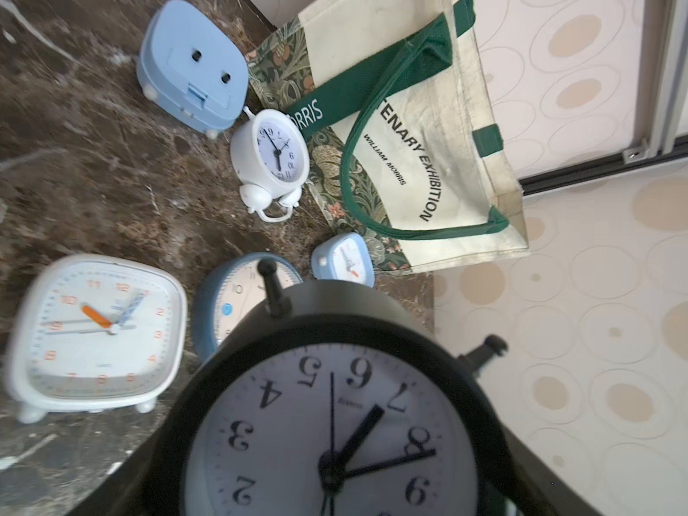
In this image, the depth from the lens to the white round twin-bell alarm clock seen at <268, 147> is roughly 33.1 cm.
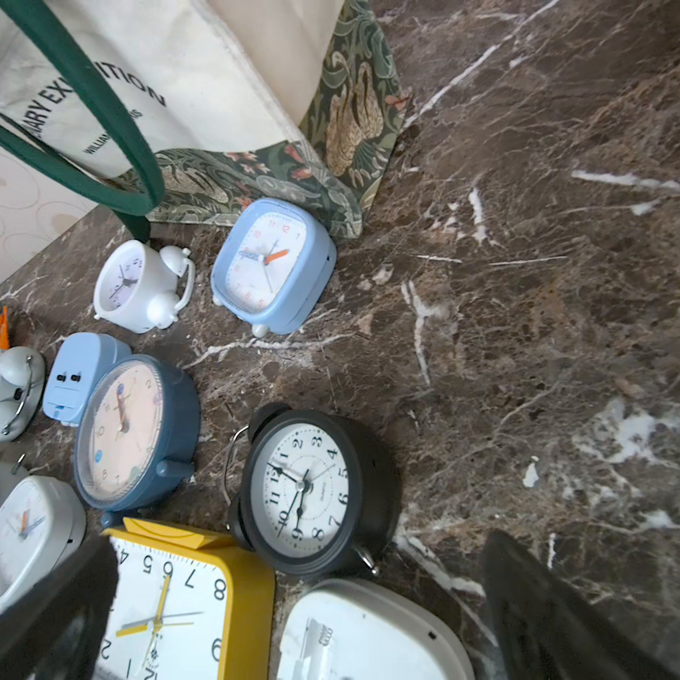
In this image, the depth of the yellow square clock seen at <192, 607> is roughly 24.4 cm.
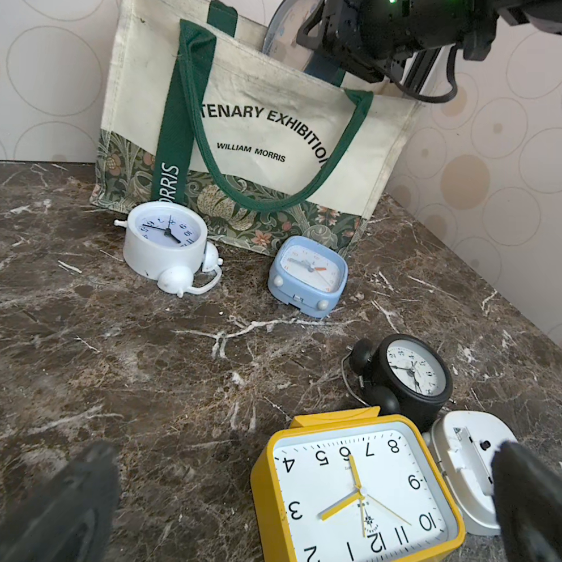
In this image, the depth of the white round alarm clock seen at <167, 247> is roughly 39.9 cm.
